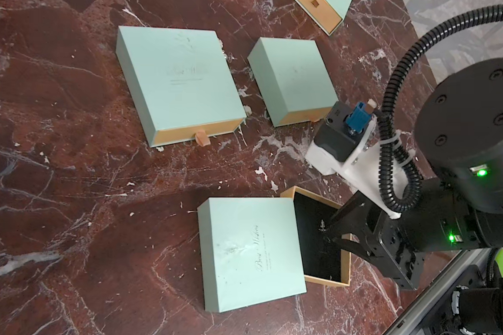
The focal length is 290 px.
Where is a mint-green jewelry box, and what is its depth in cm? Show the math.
Location: (251, 257)
Opposite edges: (201, 256), (299, 248)
Size in the image = √((299 − 201)² + (256 − 248)²) = 98 px
True size ≈ 9.5 cm
Distance from the camera = focal length × true size ÷ size in the image = 290 × 9.5 ÷ 98 = 28.1 cm
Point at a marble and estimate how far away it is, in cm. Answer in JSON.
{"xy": [39, 257], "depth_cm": 21.4}
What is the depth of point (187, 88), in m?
0.272
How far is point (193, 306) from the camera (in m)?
0.264
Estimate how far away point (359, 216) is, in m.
0.263
